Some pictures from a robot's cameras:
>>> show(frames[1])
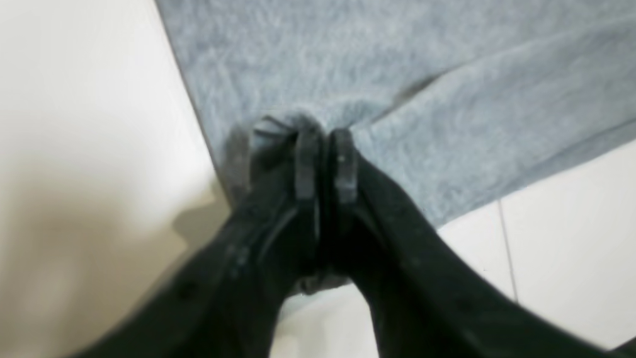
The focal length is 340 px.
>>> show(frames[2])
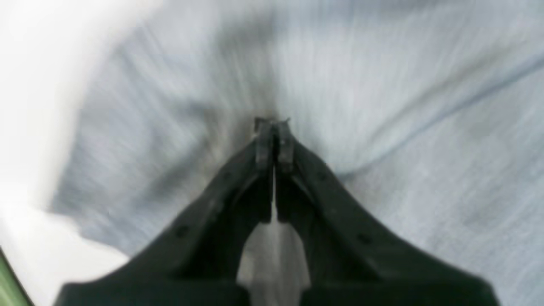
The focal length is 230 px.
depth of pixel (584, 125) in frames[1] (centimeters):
20.3
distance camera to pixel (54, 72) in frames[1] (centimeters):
15.8
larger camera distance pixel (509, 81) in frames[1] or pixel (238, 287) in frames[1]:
pixel (509, 81) in frames[1]
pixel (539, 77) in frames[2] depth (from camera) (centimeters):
13.5
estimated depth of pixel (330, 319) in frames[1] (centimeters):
18.0
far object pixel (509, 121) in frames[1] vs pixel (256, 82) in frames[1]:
pixel (509, 121) in frames[1]
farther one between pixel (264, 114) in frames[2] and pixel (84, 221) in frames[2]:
pixel (84, 221) in frames[2]
